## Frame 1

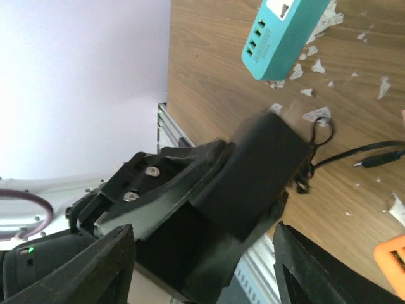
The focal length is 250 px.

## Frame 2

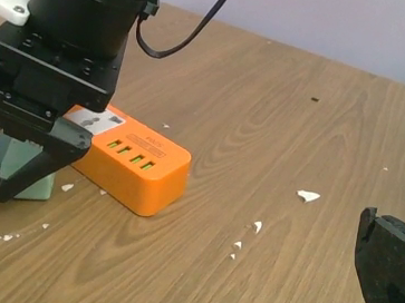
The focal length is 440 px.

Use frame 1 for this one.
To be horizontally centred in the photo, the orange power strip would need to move left.
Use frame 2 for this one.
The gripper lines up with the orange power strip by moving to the left.
